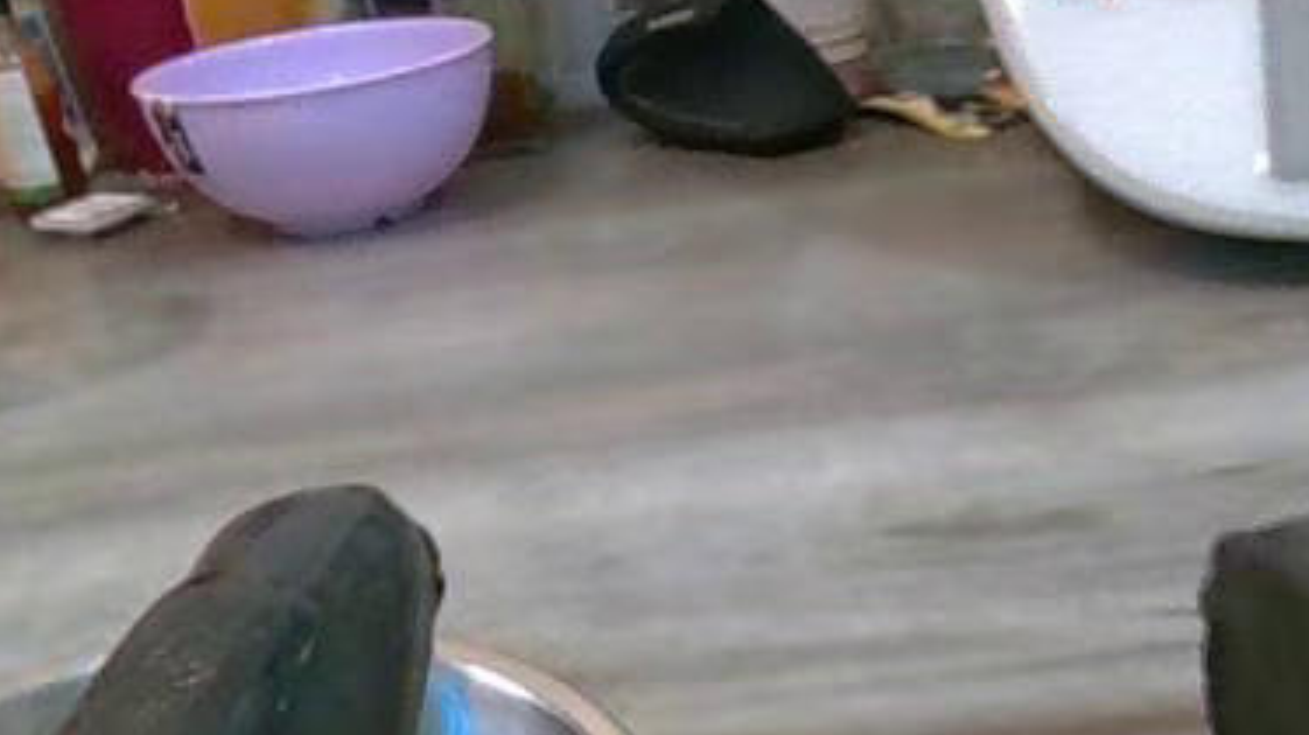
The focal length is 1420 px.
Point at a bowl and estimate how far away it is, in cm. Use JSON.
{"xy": [320, 131], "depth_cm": 50.5}
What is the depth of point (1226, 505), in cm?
29.9
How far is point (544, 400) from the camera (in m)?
0.387
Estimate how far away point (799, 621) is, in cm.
27.7
